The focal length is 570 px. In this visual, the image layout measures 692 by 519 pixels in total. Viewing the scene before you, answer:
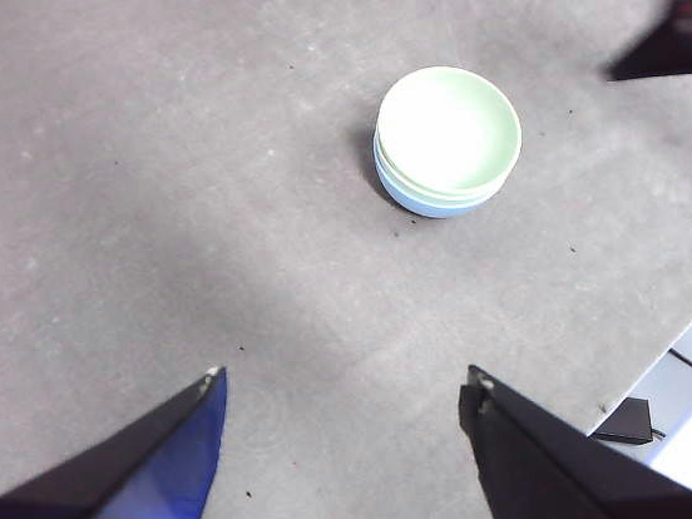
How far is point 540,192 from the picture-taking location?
63.3 centimetres

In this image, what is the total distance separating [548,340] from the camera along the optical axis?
1.805 ft

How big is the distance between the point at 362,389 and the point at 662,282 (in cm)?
33.6

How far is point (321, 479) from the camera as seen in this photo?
0.47 meters

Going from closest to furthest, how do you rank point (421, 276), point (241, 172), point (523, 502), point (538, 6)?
point (523, 502), point (421, 276), point (241, 172), point (538, 6)

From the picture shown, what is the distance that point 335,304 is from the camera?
21.50 inches

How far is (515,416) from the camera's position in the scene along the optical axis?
4.03 inches

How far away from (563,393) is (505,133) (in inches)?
10.55

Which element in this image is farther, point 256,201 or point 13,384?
point 256,201

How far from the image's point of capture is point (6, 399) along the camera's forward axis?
0.48 metres

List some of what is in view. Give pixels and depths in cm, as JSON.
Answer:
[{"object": "stacked bowls", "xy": [448, 141], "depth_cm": 62.4}]

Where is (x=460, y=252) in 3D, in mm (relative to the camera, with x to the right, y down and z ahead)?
(118, -7, 586)

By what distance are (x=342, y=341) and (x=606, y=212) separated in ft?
1.08

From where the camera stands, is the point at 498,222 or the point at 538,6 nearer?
the point at 498,222

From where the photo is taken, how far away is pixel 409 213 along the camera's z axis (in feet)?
1.97

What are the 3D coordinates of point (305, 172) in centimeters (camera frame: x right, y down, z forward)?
(-4.4, -9.4, 61.5)

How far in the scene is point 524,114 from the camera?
2.245ft

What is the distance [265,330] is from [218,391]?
1.336 ft
